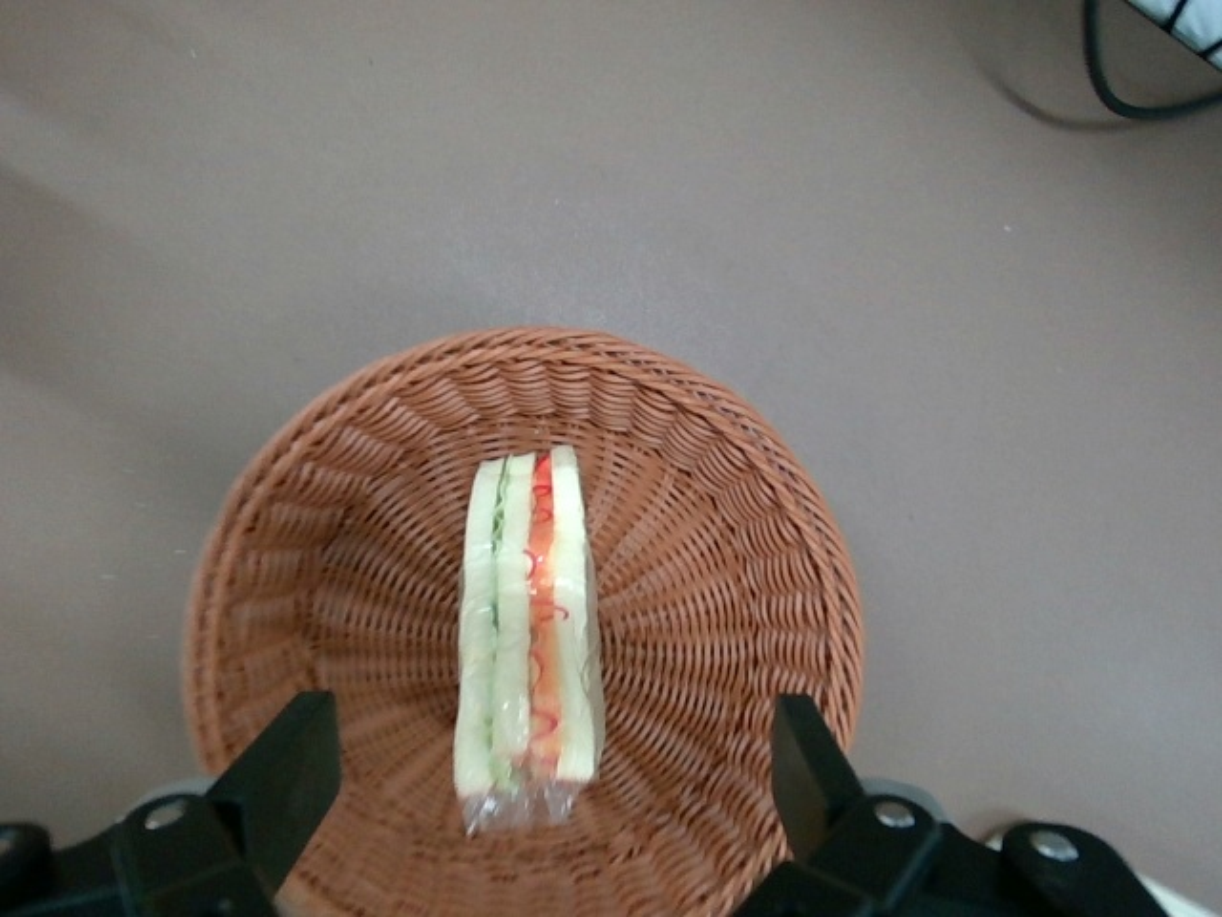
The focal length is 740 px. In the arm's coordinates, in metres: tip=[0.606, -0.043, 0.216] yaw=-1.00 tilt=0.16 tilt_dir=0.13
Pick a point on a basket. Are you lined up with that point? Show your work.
Basket: at (766, 574)
Where the gripper would land: (561, 603)
Gap right in the image ≈ 0.099 m
Gap up in the image ≈ -0.003 m
Image right, in the arm's axes = (cos(yaw), sin(yaw)) = (cos(-1.00), sin(-1.00)) = (0.540, -0.841)
Image up, in the arm's axes = (-sin(yaw), cos(yaw)) = (0.841, 0.540)
Move = gap right × image right + gap up × image up = 0.099 × (0.540, -0.841) + (-0.003) × (0.841, 0.540) = (0.051, -0.085) m
New position = tip + move = (0.606, -0.043) + (0.051, -0.085) = (0.657, -0.128) m
Distance to move = √(0.051² + (-0.085)²) = 0.099 m
Lined up (within 0.02 m)? 0.099 ≥ 0.02, so no
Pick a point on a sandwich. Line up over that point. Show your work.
Sandwich: at (533, 631)
Where the gripper would land: (561, 603)
Gap right in the image ≈ -0.010 m
Gap up in the image ≈ -0.009 m
Image right, in the arm's axes = (cos(yaw), sin(yaw)) = (cos(-1.00), sin(-1.00)) = (0.540, -0.841)
Image up, in the arm's axes = (-sin(yaw), cos(yaw)) = (0.841, 0.540)
Move = gap right × image right + gap up × image up = -0.010 × (0.540, -0.841) + (-0.009) × (0.841, 0.540) = (-0.013, 0.004) m
New position = tip + move = (0.606, -0.043) + (-0.013, 0.004) = (0.593, -0.039) m
Distance to move = √((-0.013)² + 0.004²) = 0.014 m
Already lined up (within 0.02 m)? 0.014 < 0.02, so yes
